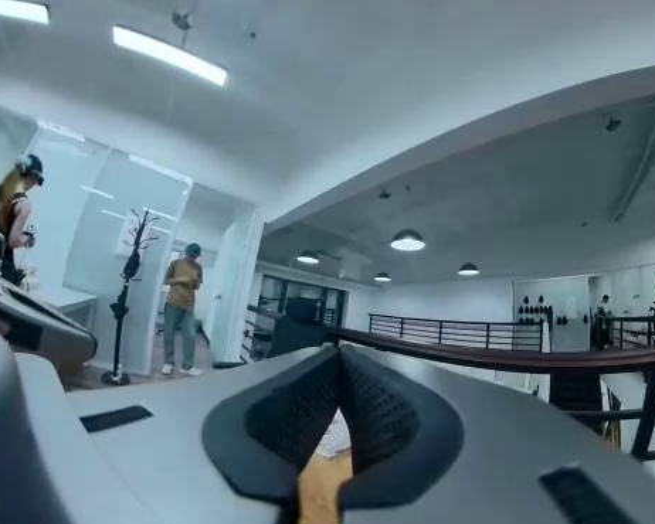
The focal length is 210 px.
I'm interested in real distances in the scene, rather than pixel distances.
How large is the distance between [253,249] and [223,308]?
116.1 centimetres

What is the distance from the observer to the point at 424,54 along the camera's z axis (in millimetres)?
1455

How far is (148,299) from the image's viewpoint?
93.03 inches

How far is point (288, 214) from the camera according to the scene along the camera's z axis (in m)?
2.937

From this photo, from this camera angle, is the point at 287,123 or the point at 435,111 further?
the point at 287,123

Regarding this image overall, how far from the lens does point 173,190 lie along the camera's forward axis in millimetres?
2617

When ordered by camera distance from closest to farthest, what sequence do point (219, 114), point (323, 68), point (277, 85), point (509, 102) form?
point (509, 102), point (323, 68), point (277, 85), point (219, 114)

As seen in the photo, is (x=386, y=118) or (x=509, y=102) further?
(x=386, y=118)

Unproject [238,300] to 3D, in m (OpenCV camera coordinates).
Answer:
(-1.300, 0.583, 3.076)

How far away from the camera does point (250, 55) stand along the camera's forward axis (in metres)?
2.120

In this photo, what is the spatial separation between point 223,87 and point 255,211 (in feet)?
6.808

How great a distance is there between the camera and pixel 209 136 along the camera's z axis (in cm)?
295.2

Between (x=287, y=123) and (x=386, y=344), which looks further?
(x=287, y=123)

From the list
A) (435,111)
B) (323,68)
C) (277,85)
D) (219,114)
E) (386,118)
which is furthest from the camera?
(219,114)

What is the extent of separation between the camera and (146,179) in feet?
7.841

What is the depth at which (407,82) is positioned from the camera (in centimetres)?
157.5

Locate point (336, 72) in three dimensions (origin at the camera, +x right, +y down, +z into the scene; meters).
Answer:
(0.093, -2.557, 2.309)

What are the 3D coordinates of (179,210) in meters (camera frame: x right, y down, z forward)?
(-2.078, -0.685, 2.661)

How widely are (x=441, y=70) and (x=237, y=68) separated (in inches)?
108.23

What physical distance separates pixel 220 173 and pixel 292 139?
4.764 feet

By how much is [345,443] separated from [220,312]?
361.2 centimetres

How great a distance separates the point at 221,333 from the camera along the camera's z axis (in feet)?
10.680

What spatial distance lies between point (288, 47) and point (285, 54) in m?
0.109
